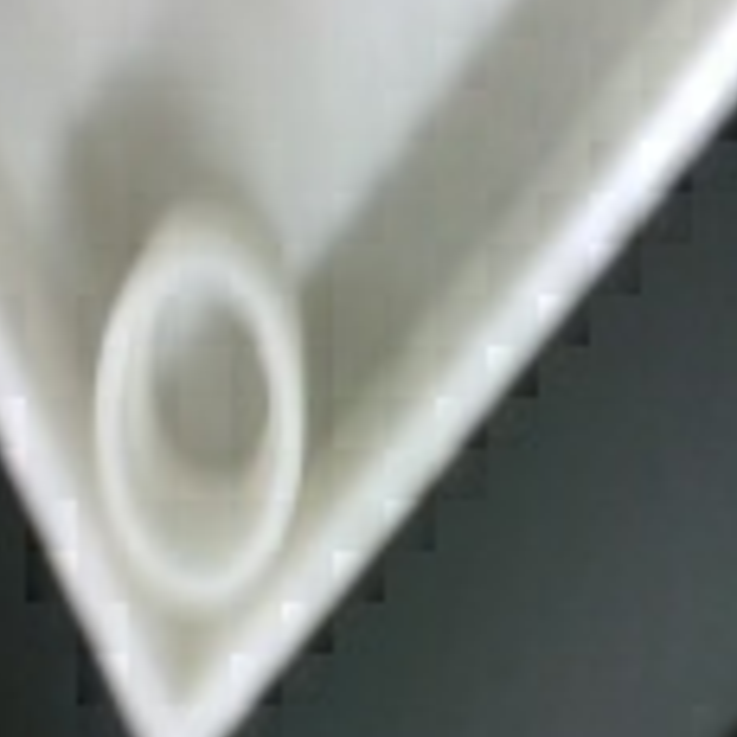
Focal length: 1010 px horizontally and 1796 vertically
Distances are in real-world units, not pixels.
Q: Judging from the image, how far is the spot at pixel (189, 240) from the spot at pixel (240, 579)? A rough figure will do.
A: approx. 3 cm
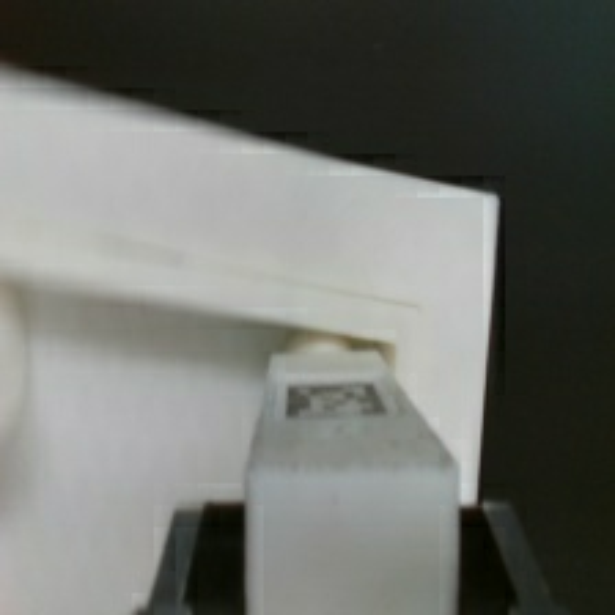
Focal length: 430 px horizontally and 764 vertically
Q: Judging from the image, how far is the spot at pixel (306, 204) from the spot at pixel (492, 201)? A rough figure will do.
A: approx. 5 cm
